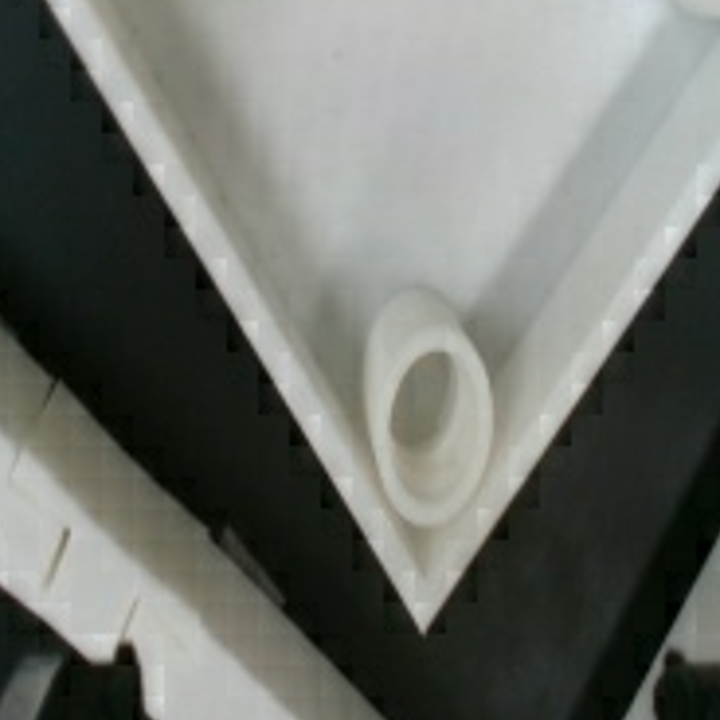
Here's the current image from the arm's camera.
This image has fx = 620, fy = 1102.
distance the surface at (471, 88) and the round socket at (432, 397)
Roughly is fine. 52 mm.
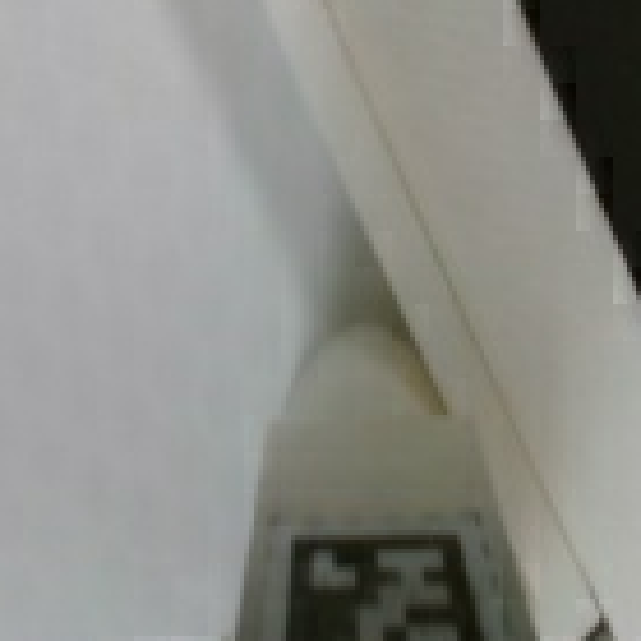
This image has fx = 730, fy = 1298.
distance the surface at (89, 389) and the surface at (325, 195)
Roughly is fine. 48 mm.
